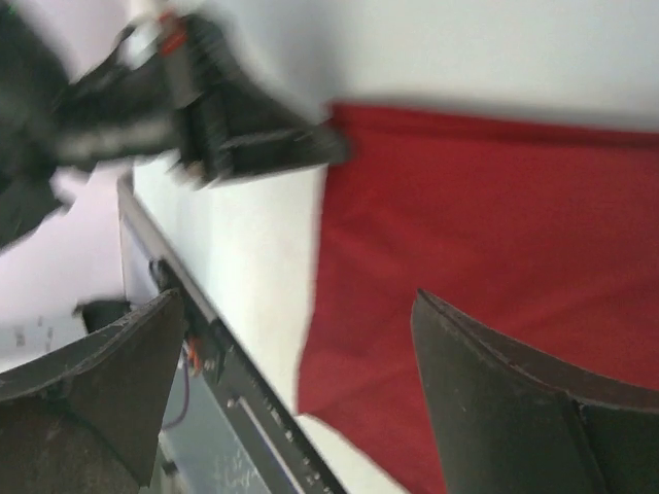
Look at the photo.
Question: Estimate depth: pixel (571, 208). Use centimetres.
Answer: 19.1 centimetres.

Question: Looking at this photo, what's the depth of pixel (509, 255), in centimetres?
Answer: 21.6 centimetres.

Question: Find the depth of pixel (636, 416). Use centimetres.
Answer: 5.2 centimetres.

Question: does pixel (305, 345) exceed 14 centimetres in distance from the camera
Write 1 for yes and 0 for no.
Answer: 1

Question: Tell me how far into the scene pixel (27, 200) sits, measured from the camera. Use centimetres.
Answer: 27.0 centimetres.

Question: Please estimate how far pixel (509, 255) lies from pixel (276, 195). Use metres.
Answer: 0.210 metres.

